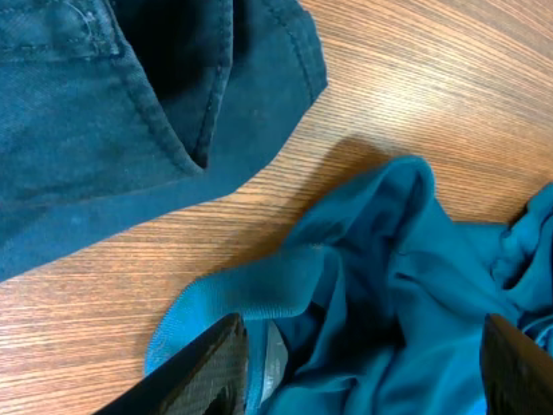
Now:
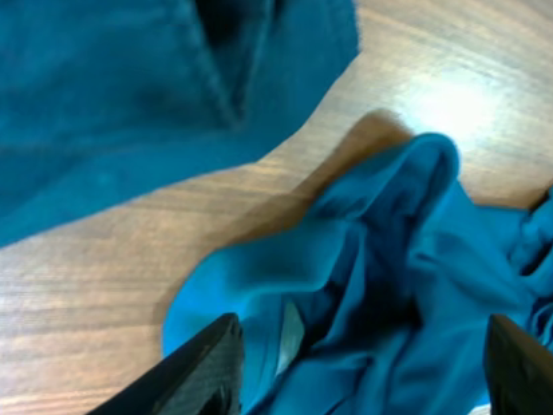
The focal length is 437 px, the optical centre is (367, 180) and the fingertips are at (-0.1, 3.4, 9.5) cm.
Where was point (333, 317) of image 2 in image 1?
[316, 341]
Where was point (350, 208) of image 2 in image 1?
[328, 232]
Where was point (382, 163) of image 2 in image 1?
[359, 187]
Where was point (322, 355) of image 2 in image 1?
[306, 379]
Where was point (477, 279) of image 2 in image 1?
[459, 295]
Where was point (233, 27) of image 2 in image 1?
[196, 74]
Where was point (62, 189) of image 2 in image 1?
[34, 233]
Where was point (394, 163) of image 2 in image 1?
[371, 186]
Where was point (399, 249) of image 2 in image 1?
[380, 270]
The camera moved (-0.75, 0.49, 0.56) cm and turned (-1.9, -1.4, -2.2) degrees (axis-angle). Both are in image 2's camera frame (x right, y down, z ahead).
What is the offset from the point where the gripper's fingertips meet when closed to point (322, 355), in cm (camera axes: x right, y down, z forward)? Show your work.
Same point in image 1: (306, 379)
Lens distortion: small
With the camera's turn undone = (306, 379) rotated by (1.9, 1.4, 2.2) degrees = (310, 359)
Parallax in x = 310 − 322 = -12 px
Pixels from centre = 310 − 367 = -57 px
Depth = (focal length × move right − pixels from centre × move ahead) ÷ parallax = (437 × (-0.75) − (-57) × 0.56) ÷ (-12) = (-327.75 − (-31.92)) ÷ (-12) = -295.83 ÷ (-12) = 24.7 cm
Right of the camera = (x − centre x) × depth ÷ focal length = (322 − 367) × 24.7 ÷ 437 = -2.5 cm
Down from the camera = (y − centre y) × depth ÷ focal length = (355 − 180) × 24.7 ÷ 437 = 9.9 cm
Offset = (right, down, depth) − fingertips = (-2.5, 9.9, 24.7) − (-0.1, 3.4, 9.5) = (-2.4, 6.5, 15.2) cm
Would closing now pinch that exact spot? no
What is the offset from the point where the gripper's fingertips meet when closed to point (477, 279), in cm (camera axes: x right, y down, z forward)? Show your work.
Same point in image 1: (459, 295)
Lens distortion: small
With the camera's turn undone = (459, 295) rotated by (1.9, 1.4, 2.2) degrees = (465, 284)
Parallax in x = 465 − 477 = -12 px
Pixels from centre = 465 − 367 = 98 px
Depth = (focal length × move right − pixels from centre × move ahead) ÷ parallax = (437 × (-0.75) − 98 × 0.56) ÷ (-12) = (-327.75 − 54.88) ÷ (-12) = -382.63 ÷ (-12) = 31.9 cm
Right of the camera = (x − centre x) × depth ÷ focal length = (477 − 367) × 31.9 ÷ 437 = 8.0 cm
Down from the camera = (y − centre y) × depth ÷ focal length = (279 − 180) × 31.9 ÷ 437 = 7.2 cm
Offset = (right, down, depth) − fingertips = (8.0, 7.2, 31.9) − (-0.1, 3.4, 9.5) = (8.1, 3.8, 22.4) cm
Would closing now pinch that exact spot? no
